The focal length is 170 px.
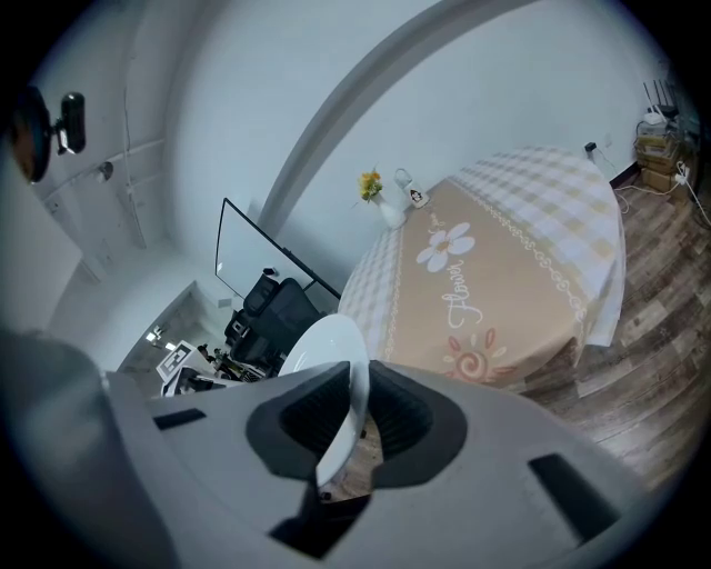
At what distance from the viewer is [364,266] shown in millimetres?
839

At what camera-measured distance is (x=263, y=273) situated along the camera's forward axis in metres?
1.112

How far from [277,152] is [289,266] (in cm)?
77.6

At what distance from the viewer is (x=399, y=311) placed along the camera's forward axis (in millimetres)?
395

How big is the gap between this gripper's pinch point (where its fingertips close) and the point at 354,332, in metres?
0.025

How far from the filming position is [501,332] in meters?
0.182

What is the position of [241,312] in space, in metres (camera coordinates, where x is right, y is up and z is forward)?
(-0.927, -0.261, 1.175)

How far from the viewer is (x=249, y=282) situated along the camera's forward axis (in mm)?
1544

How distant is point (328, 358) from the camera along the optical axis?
14.0 cm

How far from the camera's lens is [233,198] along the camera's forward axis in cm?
111.9

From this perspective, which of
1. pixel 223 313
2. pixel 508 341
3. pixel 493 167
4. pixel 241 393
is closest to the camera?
pixel 241 393

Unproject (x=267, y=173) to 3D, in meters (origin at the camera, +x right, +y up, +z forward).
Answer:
(-0.606, 0.716, 0.937)

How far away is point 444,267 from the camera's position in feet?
1.213

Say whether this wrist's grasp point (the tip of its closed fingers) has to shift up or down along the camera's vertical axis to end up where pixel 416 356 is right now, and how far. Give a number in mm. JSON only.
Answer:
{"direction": "down", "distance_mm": 82}

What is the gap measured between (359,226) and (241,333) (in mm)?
1233

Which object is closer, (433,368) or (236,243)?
(433,368)

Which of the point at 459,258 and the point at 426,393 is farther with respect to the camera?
the point at 459,258

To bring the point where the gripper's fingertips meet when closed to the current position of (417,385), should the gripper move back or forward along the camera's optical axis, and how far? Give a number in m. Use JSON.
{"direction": "back", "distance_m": 0.036}

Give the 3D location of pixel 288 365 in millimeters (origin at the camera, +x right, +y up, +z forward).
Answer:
(-78, -96, 170)

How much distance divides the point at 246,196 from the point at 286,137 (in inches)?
22.91

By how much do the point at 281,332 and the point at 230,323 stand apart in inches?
17.93

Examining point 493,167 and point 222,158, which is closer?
point 493,167

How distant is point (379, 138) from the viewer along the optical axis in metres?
0.792

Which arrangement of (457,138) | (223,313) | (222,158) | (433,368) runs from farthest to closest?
(223,313) → (222,158) → (457,138) → (433,368)

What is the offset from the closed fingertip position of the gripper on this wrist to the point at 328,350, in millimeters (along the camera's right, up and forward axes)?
(-19, -10, 36)

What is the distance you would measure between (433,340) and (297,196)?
4.274 feet

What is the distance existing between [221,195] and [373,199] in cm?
134.3
